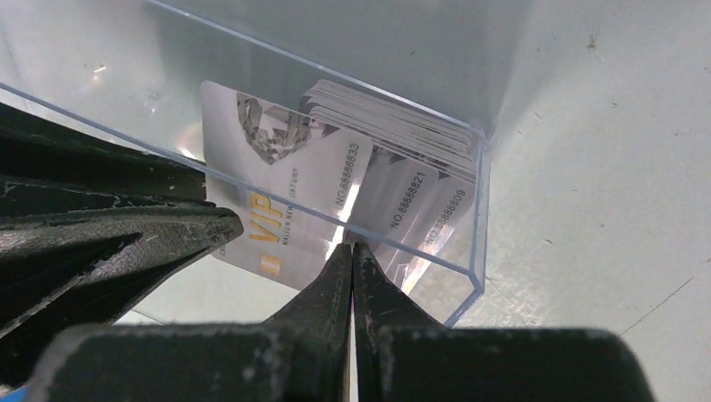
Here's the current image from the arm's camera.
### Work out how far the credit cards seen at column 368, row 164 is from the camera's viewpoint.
4.8 in.

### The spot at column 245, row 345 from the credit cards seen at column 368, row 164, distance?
The distance is about 3.6 in.

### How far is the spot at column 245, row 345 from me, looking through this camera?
Its depth is about 1.3 in.

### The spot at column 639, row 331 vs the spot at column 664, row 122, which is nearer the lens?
That would be the spot at column 664, row 122.

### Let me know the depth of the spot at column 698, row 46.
Somewhere near 4.1 in.

